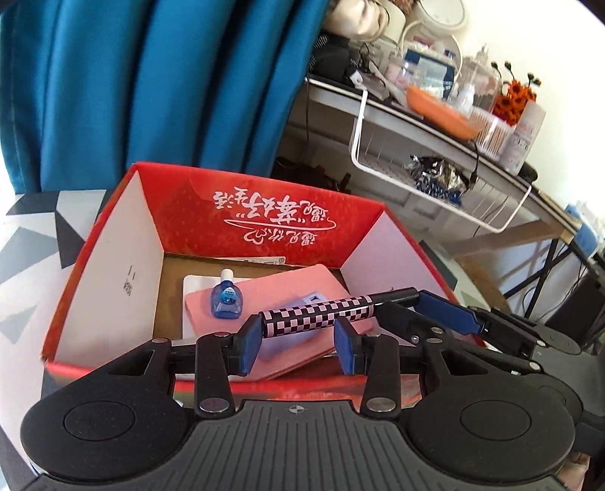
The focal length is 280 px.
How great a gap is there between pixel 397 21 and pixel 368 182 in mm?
590

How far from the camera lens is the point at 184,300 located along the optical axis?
26.9 cm

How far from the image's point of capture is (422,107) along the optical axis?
368 mm

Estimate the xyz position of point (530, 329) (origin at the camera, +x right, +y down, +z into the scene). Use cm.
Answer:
(16.7, 5.3, 14.5)

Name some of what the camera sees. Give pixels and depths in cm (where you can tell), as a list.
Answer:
- pen [317,313]: 16.0 cm
- blue curtain [151,94]: 28.6 cm
- small blue dropper bottle [226,298]: 25.0 cm
- pink notebook [287,287]: 30.7 cm
- lavender card [298,301]
- open red box [113,264]: 18.1 cm

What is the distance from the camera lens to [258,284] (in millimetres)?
298

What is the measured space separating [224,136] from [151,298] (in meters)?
0.254

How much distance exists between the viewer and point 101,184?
37.4cm

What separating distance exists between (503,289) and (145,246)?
1.585 m

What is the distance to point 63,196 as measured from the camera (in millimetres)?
344

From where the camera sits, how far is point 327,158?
3.127 ft

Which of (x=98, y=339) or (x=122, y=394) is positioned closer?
(x=122, y=394)

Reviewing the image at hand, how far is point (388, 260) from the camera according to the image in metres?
0.323

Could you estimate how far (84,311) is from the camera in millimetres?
131

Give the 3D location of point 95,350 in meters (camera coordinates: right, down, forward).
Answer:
(-0.122, 0.058, 0.133)

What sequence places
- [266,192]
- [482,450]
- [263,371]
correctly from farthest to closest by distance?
1. [266,192]
2. [263,371]
3. [482,450]

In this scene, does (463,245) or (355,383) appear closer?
(355,383)

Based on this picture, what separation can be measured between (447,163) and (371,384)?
1.713 feet
